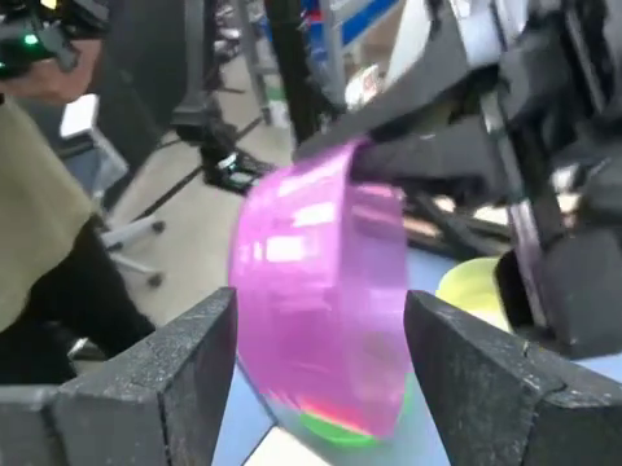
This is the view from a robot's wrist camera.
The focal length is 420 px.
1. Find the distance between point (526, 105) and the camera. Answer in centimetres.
About 15.0 centimetres from the camera.
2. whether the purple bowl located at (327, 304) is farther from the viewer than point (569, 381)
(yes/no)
yes
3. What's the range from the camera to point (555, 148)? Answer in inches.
I'd estimate 6.0 inches.
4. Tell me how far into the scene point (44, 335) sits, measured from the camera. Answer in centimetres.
I'd say 64.6 centimetres.
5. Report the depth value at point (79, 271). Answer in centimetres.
Roughly 66.4 centimetres from the viewpoint.
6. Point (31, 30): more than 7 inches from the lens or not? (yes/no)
yes
